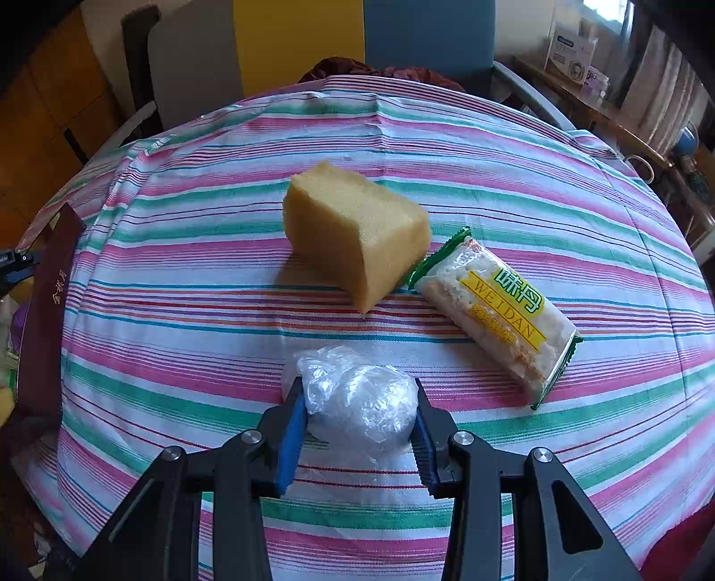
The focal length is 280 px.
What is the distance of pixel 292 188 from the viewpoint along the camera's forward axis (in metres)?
0.136

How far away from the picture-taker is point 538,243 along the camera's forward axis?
0.583ft

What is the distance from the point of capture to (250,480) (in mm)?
60

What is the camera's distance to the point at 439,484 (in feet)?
0.210

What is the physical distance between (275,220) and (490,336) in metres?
0.165

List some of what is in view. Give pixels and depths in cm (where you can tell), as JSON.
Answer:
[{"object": "WEIDAN cracker packet", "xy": [496, 313], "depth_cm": 13.5}, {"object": "yellow sponge block", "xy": [357, 232], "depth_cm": 12.0}, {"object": "striped tablecloth", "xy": [178, 339], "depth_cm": 15.3}, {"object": "plastic-wrapped white ball", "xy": [362, 402], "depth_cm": 9.8}, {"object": "dark red box lid", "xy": [44, 313]}]

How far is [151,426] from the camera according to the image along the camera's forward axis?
126 mm

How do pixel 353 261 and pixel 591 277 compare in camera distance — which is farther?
pixel 591 277

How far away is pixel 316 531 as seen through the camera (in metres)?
0.105

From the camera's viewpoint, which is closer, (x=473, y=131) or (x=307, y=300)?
(x=307, y=300)

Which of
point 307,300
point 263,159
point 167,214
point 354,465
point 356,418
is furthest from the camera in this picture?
point 263,159

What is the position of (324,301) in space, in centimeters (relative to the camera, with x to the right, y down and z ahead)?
(-1.9, -0.7, 16.2)

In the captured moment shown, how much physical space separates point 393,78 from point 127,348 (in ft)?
1.397

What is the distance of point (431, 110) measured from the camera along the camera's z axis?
25.9cm

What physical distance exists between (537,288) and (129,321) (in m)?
0.302

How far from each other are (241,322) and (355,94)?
0.961ft

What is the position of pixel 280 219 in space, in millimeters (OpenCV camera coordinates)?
(-56, -70, 192)

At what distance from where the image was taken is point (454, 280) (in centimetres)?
14.6
